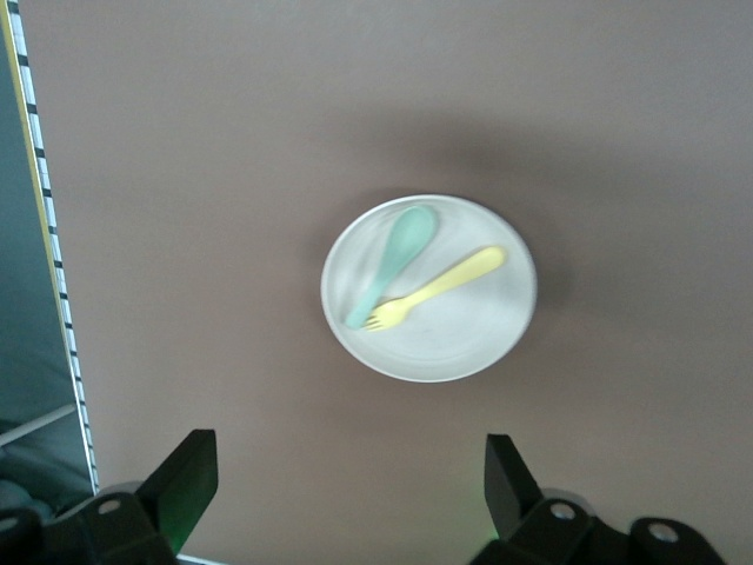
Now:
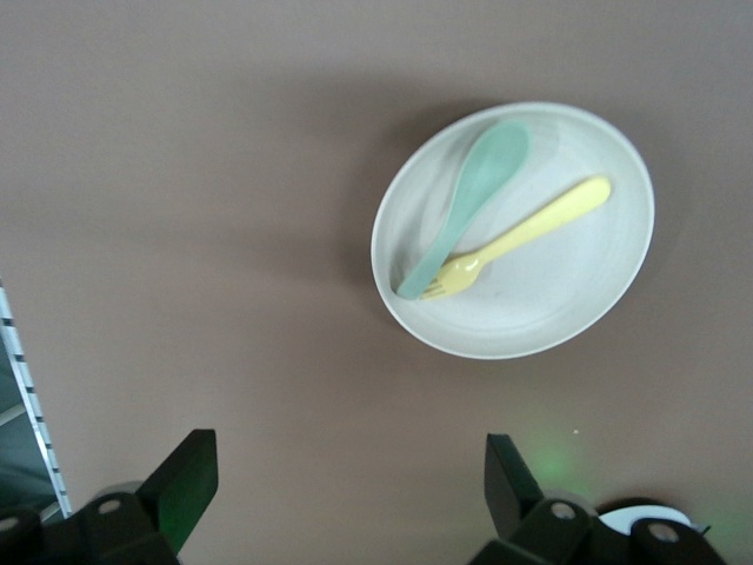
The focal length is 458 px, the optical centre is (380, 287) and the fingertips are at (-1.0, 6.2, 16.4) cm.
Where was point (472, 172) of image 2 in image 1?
[397, 237]
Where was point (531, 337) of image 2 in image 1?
[454, 366]
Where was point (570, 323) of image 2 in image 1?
[482, 357]
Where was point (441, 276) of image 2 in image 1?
[379, 313]
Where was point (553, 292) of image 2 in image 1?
[470, 332]
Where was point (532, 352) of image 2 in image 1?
[454, 378]
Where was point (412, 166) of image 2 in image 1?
[354, 229]
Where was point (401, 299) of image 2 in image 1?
[349, 329]
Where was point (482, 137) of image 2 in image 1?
[404, 213]
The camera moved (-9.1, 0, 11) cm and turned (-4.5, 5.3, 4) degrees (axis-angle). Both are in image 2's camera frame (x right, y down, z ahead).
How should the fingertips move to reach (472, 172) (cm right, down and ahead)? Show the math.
In image 1: (397, 237)
Lens distortion: small
With the camera's turn undone = (397, 237) rotated by (4.5, -5.3, -4) degrees = (350, 201)
Disparity in x = 350 - 472 = -122 px
Pixels from centre = 350 - 380 = -30 px
Depth = (focal length · move right - pixels from centre · move ahead) / disparity = (458 · (-9.1) - (-30) · 11) / (-122) = (-4167.8 - (-330)) / (-122) = -3837.8 / (-122) = 31.5 cm
Right of the camera = (x - centre x) · depth / focal length = (472 - 380) · 31.5 / 458 = 6.3 cm
Down from the camera = (y - centre y) · depth / focal length = (172 - 287) · 31.5 / 458 = -7.9 cm
From the fingertips = (right, down, depth) - fingertips = (6.3, -7.9, 31.5) - (-1.0, 6.2, 16.4) = (7.3, -14.1, 15.1) cm
If I closed now, would that point be between the fingertips? no
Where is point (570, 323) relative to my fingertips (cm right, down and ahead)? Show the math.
In image 1: (482, 357)
Lens distortion: small
With the camera's turn undone = (482, 357) rotated by (4.5, -5.3, -4) degrees = (441, 314)
Disparity in x = 441 - 570 = -129 px
Pixels from centre = 441 - 380 = 61 px
Depth = (focal length · move right - pixels from centre · move ahead) / disparity = (458 · (-9.1) - 61 · 11) / (-129) = (-4167.8 - 671) / (-129) = -4838.8 / (-129) = 37.5 cm
Right of the camera ≈ 15.7 cm
Down from the camera ≈ 2.9 cm
From the fingertips = (right, down, depth) - fingertips = (15.7, 2.9, 37.5) - (-1.0, 6.2, 16.4) = (16.7, -3.3, 21.1) cm
If I closed now, would that point be between the fingertips? no
